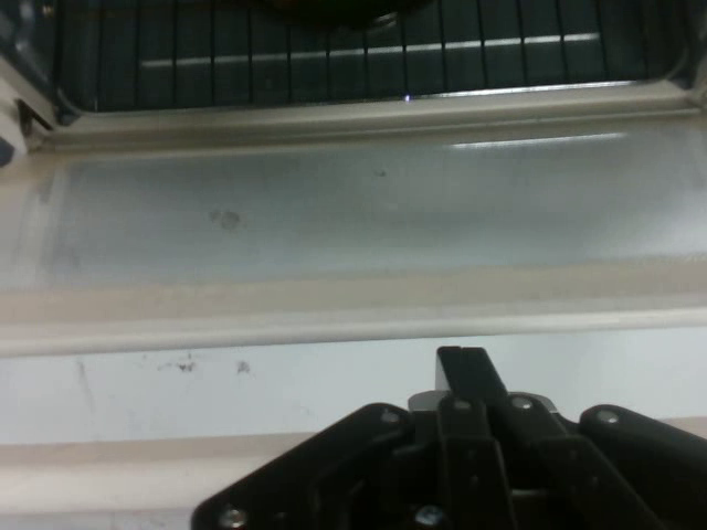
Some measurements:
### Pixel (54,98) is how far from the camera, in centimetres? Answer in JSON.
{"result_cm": 41.4}

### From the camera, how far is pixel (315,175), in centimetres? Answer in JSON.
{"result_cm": 41.4}

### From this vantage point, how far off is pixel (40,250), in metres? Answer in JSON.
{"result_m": 0.402}

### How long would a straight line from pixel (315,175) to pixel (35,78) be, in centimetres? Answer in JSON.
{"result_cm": 17.1}

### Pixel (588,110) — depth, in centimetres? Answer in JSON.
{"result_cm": 41.2}

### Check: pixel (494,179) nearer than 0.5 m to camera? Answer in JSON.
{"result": true}

